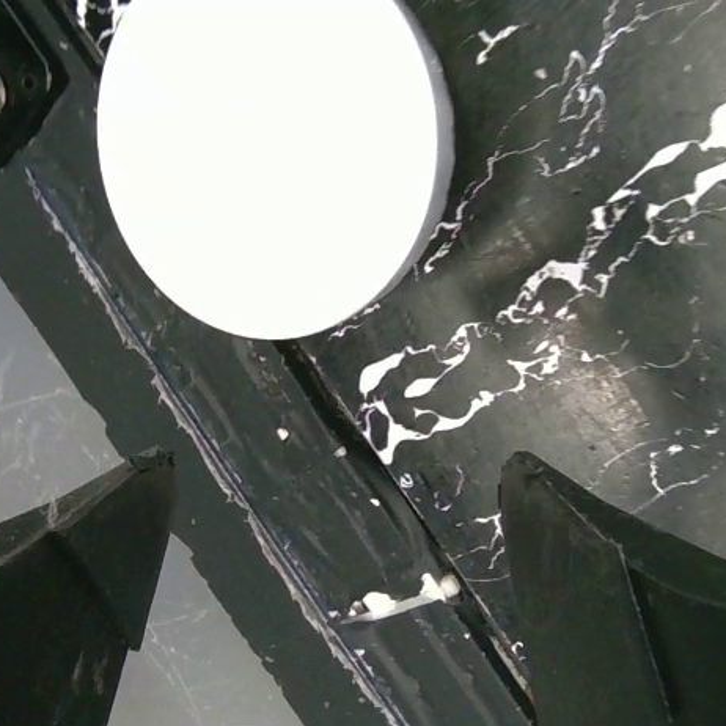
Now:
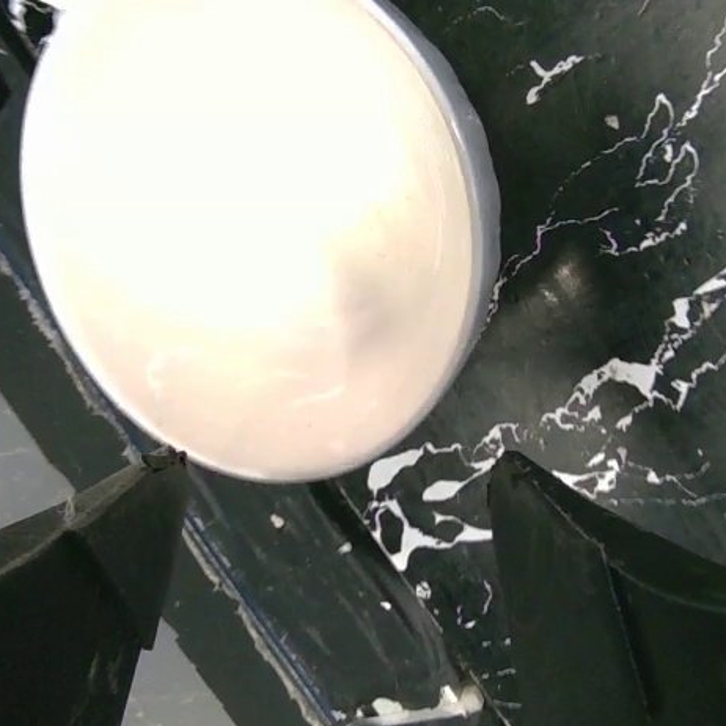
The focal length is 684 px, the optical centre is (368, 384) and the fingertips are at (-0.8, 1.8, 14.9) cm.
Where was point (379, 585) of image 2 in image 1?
[369, 484]
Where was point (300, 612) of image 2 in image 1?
[301, 518]
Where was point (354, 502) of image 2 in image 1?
[348, 407]
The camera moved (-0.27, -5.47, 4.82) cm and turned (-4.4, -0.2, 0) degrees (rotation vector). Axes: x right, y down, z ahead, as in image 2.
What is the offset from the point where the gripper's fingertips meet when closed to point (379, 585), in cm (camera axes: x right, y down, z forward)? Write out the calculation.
In image 1: (369, 484)
Lens distortion: small
Corrected for the turn = (369, 484) rotated by (4.4, 0.2, 0) degrees = (371, 431)
Disparity in y = 431 − 585 = -154 px
Pixels from centre = 431 − 384 = 47 px
Depth = (focal length × move down − pixels from centre × move ahead) ÷ disparity = (684 × (-5.47) − 47 × 4.82) ÷ (-154) = (-3741.48 − 226.54) ÷ (-154) = -3968.02 ÷ (-154) = 25.8 cm
Right of the camera = (x − centre x) × depth ÷ focal length = (379 − 368) × 25.8 ÷ 684 = 0.4 cm
Down from the camera = (y − centre y) × depth ÷ focal length = (585 − 384) × 25.8 ÷ 684 = 7.6 cm
Offset = (right, down, depth) − fingertips = (0.4, 7.6, 25.8) − (-0.8, 1.8, 14.9) = (1.2, 5.8, 10.9) cm
Would closing now pinch that exact spot? no
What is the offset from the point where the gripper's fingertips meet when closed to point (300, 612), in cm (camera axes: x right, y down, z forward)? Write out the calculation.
In image 1: (301, 518)
Lens distortion: small
Corrected for the turn = (301, 518) rotated by (4.4, 0.2, 0) degrees = (304, 464)
Disparity in y = 464 − 612 = -148 px
Pixels from centre = 464 − 384 = 80 px
Depth = (focal length × move down − pixels from centre × move ahead) ÷ disparity = (684 × (-5.47) − 80 × 4.82) ÷ (-148) = (-3741.48 − 385.6) ÷ (-148) = -4127.08 ÷ (-148) = 27.9 cm
Right of the camera = (x − centre x) × depth ÷ focal length = (300 − 368) × 27.9 ÷ 684 = -2.8 cm
Down from the camera = (y − centre y) × depth ÷ focal length = (612 − 384) × 27.9 ÷ 684 = 9.3 cm
Offset = (right, down, depth) − fingertips = (-2.8, 9.3, 27.9) − (-0.8, 1.8, 14.9) = (-2.0, 7.5, 13.0) cm
Would closing now pinch that exact spot? no
